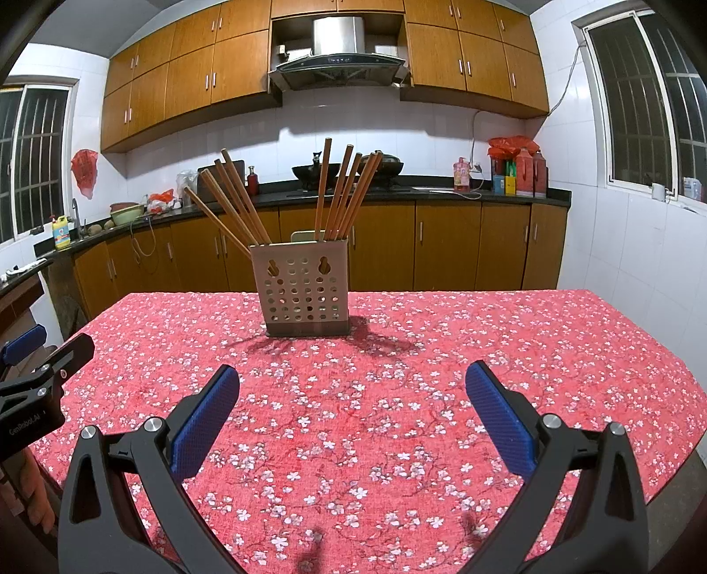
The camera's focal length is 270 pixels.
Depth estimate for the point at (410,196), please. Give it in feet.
Around 4.6 ft.
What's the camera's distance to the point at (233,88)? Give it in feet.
Estimated at 4.2 ft.
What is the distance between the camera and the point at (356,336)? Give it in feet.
I'd estimate 1.3 ft.
